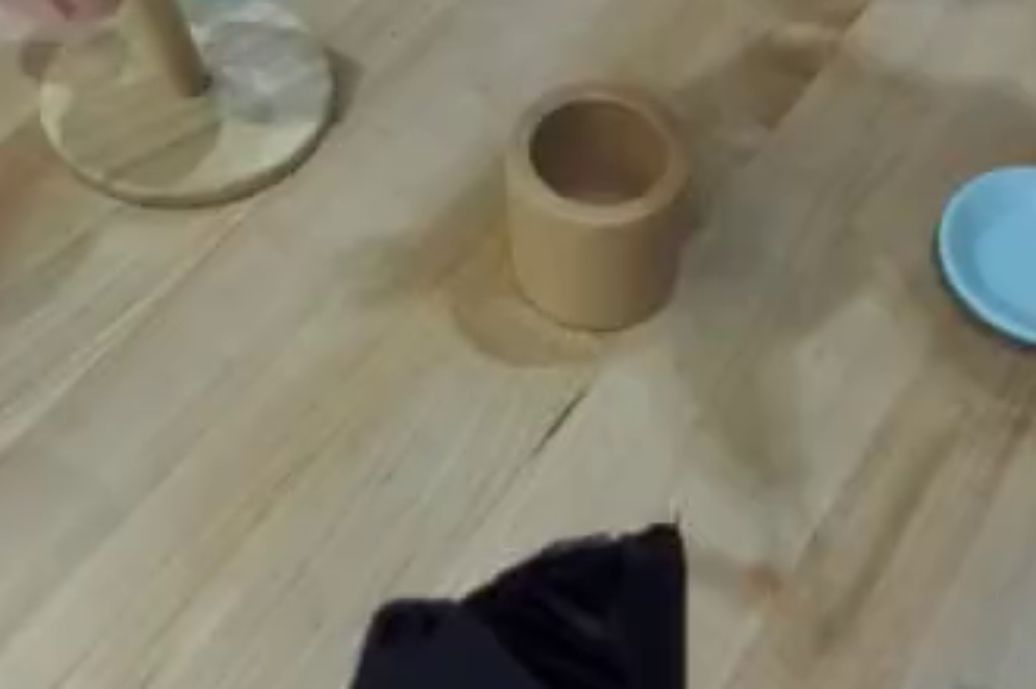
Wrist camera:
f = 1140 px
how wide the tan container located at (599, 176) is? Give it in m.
About 0.054 meters.
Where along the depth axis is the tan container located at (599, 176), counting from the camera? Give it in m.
Around 0.388 meters.
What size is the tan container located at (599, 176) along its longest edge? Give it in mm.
78 millimeters.
